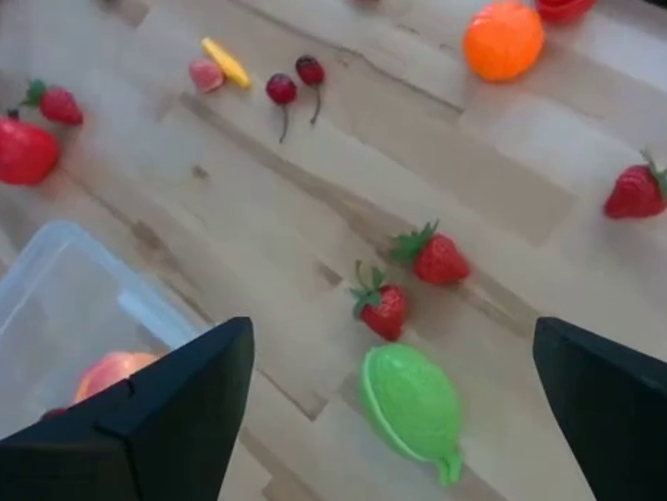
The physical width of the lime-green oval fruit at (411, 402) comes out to 1.9 inches.
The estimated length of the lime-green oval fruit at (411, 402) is 2.8 inches.
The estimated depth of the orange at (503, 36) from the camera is 11.8 inches.
